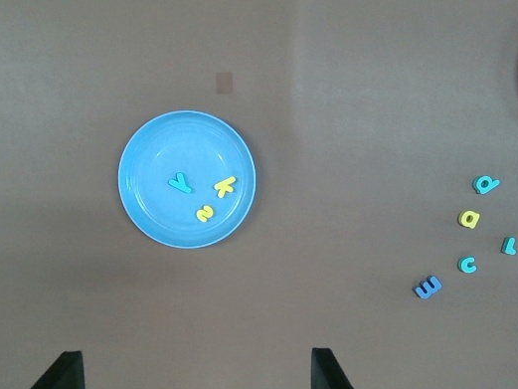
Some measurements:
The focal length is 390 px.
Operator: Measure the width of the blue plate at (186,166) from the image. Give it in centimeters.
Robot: Looks like 20 cm.
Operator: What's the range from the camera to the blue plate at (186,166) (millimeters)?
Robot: That's 567 mm.
